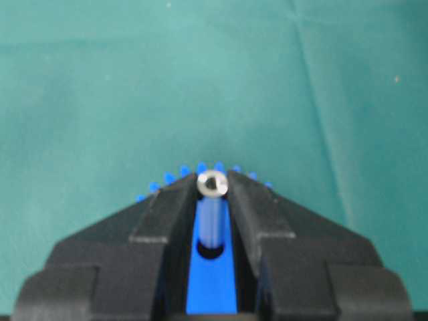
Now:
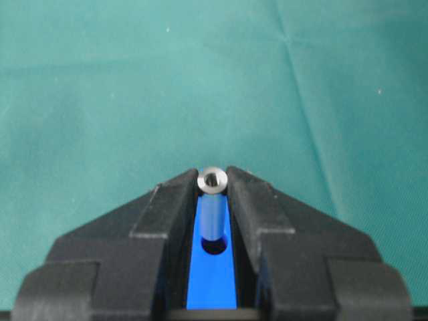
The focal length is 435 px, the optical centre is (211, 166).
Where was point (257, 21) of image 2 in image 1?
out of view
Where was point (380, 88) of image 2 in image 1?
[397, 75]
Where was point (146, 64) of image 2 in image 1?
[143, 43]
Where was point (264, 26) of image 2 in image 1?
[273, 3]
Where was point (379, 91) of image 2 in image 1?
[396, 79]
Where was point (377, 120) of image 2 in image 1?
[392, 110]
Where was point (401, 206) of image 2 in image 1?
[413, 205]
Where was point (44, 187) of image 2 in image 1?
[32, 175]
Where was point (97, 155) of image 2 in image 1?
[90, 142]
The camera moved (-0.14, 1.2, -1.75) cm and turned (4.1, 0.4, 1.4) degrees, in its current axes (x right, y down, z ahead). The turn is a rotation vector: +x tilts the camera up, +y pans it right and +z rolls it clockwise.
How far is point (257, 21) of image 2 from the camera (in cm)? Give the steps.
In image 1: out of view, so can't triangulate
Depth by eye ≈ 29.7 cm
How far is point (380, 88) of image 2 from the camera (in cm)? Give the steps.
In image 1: (397, 75)
Lens distortion: small
Without the rotation = (397, 75) rotated by (-4.1, -0.4, -1.4) degrees = (389, 103)
Shift in y = 103 - 88 = 15 px
Pixels from centre = 103 - 166 = -63 px
Depth = (focal length · move down - pixels from centre · move ahead) / shift = (435 · 1.2 - (-63) · (-1.75)) / 15 = (522 - 110.25) / 15 = 411.75 / 15 = 27.4 cm
